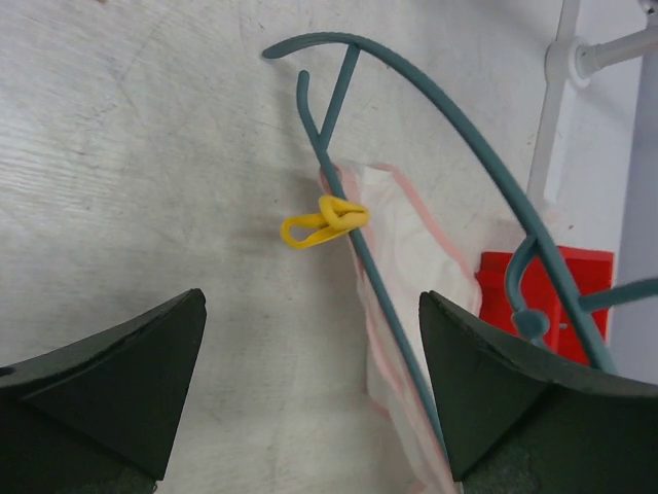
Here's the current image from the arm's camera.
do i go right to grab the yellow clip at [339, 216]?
Yes
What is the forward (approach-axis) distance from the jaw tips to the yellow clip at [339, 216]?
About 6.1 cm
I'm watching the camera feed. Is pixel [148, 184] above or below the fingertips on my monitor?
Above
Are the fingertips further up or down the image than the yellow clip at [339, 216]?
Down
